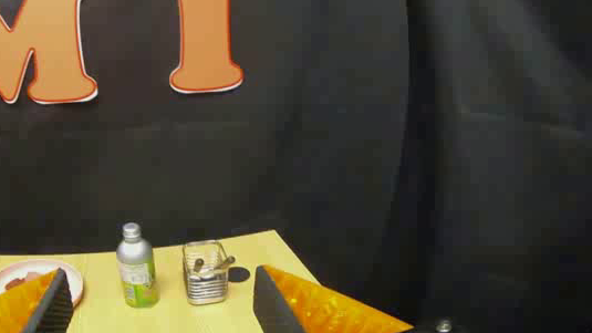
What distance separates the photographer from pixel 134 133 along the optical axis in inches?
30.18

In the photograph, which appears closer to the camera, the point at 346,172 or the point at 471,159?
the point at 471,159

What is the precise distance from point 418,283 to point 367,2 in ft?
3.009

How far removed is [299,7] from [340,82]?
24.1 cm

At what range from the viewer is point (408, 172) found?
1.039 metres

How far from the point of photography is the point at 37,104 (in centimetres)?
64.4

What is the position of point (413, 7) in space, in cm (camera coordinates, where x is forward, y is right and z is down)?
(88.7, 36.4, -46.9)

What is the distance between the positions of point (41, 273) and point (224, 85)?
25.68 inches

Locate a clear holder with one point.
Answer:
[205, 273]

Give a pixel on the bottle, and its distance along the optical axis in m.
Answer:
(135, 267), 0.555 m

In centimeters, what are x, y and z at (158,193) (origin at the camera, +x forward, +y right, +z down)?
(84.2, -33.1, 7.9)

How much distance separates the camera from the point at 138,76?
2.365ft

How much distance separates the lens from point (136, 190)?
818mm

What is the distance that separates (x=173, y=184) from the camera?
0.848 metres

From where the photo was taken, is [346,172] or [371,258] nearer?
[346,172]

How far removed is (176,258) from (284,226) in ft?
1.087

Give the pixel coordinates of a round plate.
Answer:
(18, 277)

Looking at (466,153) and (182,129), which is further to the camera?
(466,153)

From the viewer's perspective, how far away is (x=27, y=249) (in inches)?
29.87

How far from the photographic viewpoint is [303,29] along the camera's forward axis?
85.2 cm
